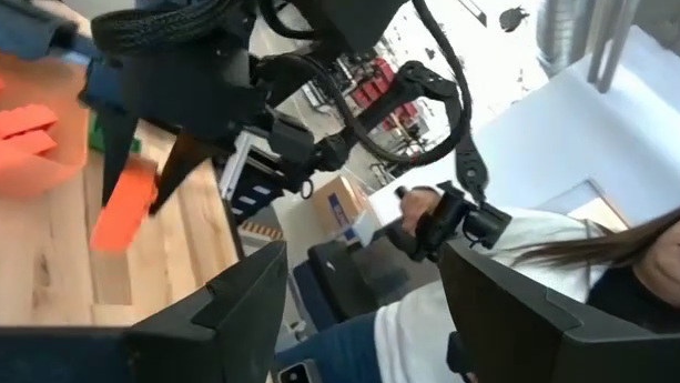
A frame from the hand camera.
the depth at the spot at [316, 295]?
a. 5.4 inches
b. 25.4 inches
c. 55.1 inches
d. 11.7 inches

c. 55.1 inches

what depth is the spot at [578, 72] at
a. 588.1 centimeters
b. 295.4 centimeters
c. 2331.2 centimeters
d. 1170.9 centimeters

b. 295.4 centimeters

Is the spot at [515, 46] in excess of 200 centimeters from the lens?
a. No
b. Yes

b. Yes

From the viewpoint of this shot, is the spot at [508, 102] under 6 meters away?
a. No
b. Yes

b. Yes

